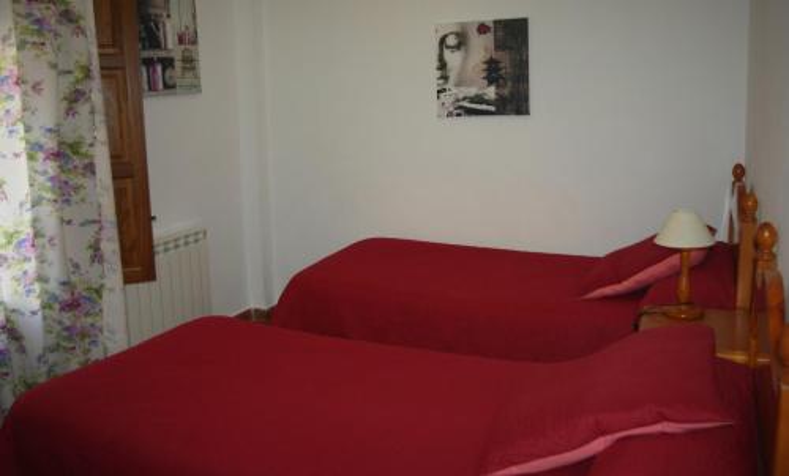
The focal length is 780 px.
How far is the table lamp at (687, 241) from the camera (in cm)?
255.1
